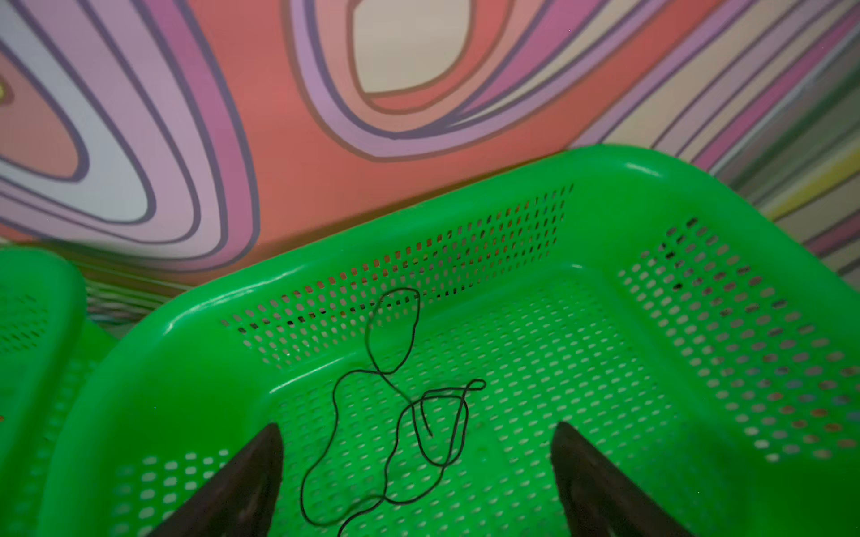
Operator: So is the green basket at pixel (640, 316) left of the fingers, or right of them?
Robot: right
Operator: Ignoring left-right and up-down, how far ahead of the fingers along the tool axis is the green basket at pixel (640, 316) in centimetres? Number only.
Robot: 13.3
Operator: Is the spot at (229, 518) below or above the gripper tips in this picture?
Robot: below
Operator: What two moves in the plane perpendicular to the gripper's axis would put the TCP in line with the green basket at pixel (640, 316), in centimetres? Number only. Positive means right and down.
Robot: [17.4, 4.8]
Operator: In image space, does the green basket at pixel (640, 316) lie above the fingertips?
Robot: yes
